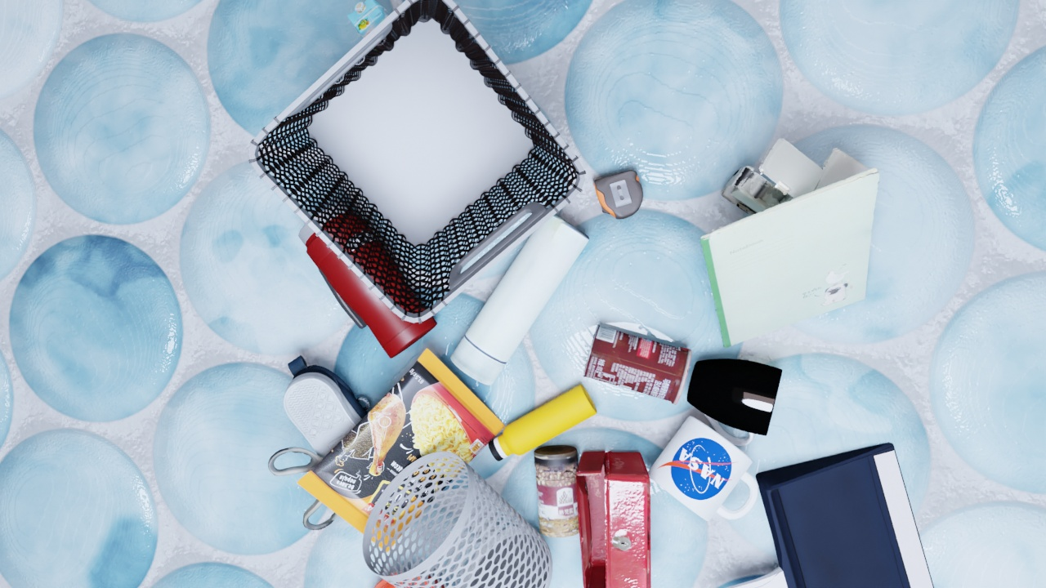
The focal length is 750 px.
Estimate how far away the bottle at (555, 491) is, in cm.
95.9
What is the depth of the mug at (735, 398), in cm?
92.3
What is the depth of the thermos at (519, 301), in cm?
95.4
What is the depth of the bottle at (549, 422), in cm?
96.6
